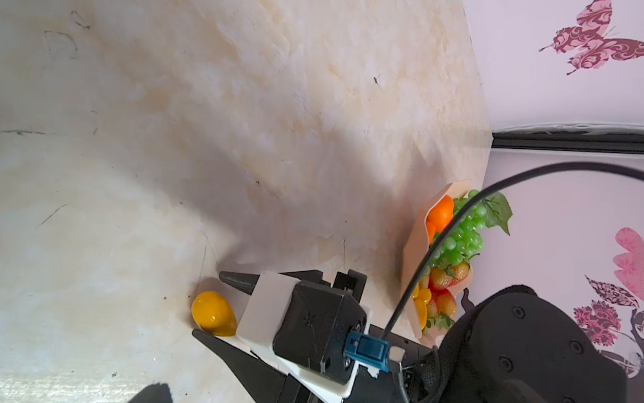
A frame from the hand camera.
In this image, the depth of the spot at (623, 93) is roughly 72.5 cm.
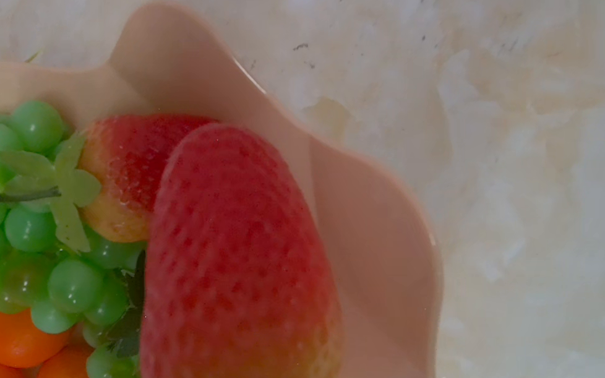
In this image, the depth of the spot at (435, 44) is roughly 17.9 cm.
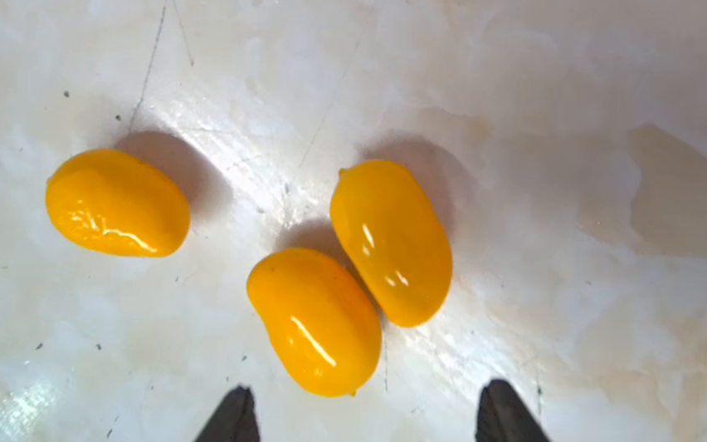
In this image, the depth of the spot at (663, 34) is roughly 12.6 cm.
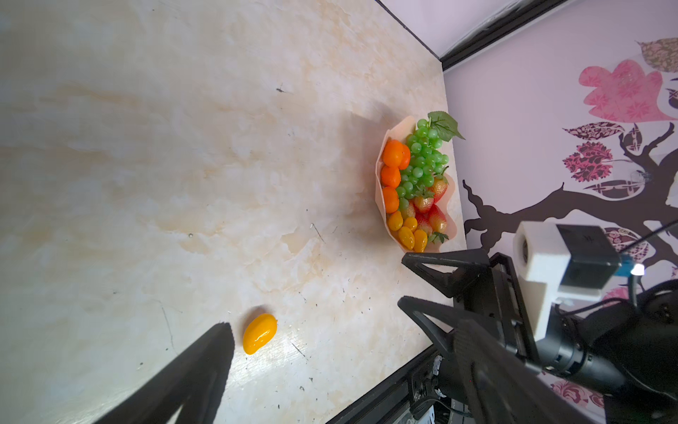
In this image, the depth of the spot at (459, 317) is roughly 19.6 cm.
